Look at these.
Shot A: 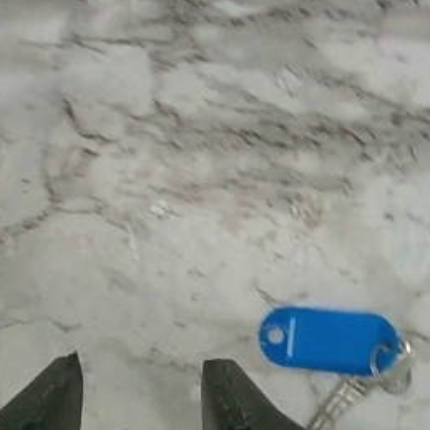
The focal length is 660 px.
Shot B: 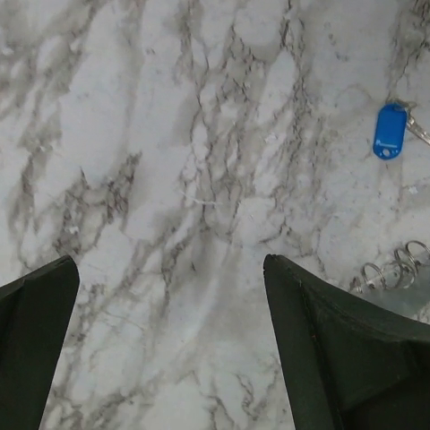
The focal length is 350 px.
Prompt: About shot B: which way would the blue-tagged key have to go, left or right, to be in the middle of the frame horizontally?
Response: left

